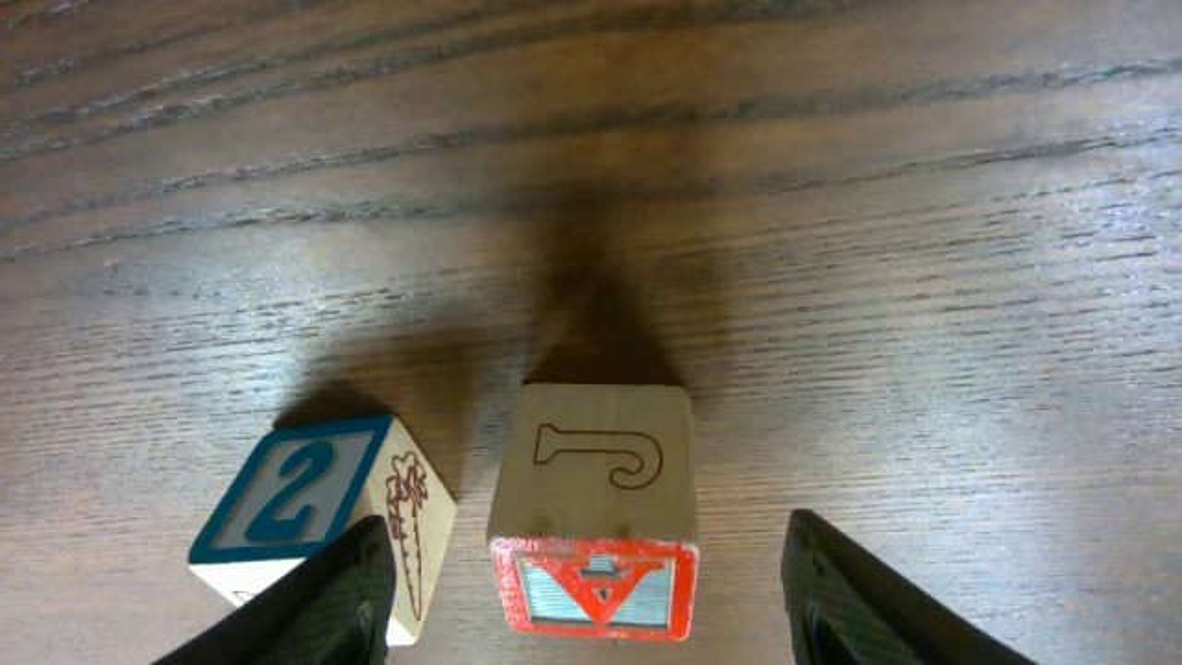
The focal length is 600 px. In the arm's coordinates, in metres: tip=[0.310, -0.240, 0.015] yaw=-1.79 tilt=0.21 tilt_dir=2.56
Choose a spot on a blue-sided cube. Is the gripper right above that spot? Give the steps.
Blue-sided cube: at (305, 518)
Spot straight below the gripper: (587, 546)
Gap right in the image: about -0.046 m
Gap up in the image: about 0.001 m
Image right, in the arm's axes = (cos(yaw), sin(yaw)) = (cos(-1.79), sin(-1.79)) = (-0.217, -0.976)
Image up, in the arm's axes = (-sin(yaw), cos(yaw)) = (0.976, -0.217)
Move = gap right * image right + gap up * image up = -0.046 * (-0.217, -0.976) + 0.001 * (0.976, -0.217) = (0.011, 0.045) m
Goal = tip + move = (0.310, -0.240) + (0.011, 0.045) = (0.321, -0.195) m
Length of the move = sqrt(0.011^2 + 0.045^2) = 0.046 m
Lined up (within 0.02 m)? 0.046 >= 0.02, so no
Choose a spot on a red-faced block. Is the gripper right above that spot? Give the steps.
Red-faced block: at (595, 464)
Spot straight below the gripper: (587, 546)
Gap right in the image: about 0.000 m
Gap up in the image: about 0.013 m
Image right, in the arm's axes = (cos(yaw), sin(yaw)) = (cos(-1.79), sin(-1.79)) = (-0.217, -0.976)
Image up, in the arm's axes = (-sin(yaw), cos(yaw)) = (0.976, -0.217)
Move = gap right * image right + gap up * image up = 0.000 * (-0.217, -0.976) + 0.013 * (0.976, -0.217) = (0.013, -0.003) m
Goal = tip + move = (0.310, -0.240) + (0.013, -0.003) = (0.323, -0.243) m
Length of the move = sqrt(0.013^2 + (-0.003)^2) = 0.013 m
Lined up (within 0.02 m)? 0.013 < 0.02, so yes
